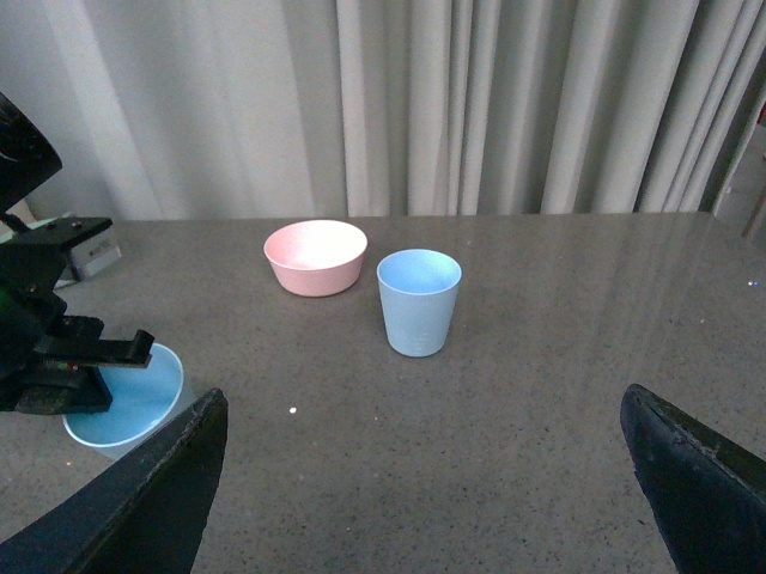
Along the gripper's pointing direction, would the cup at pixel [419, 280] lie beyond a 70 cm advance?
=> No
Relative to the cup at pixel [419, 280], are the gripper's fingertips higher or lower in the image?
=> Lower
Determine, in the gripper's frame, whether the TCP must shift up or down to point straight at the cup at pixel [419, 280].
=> Down
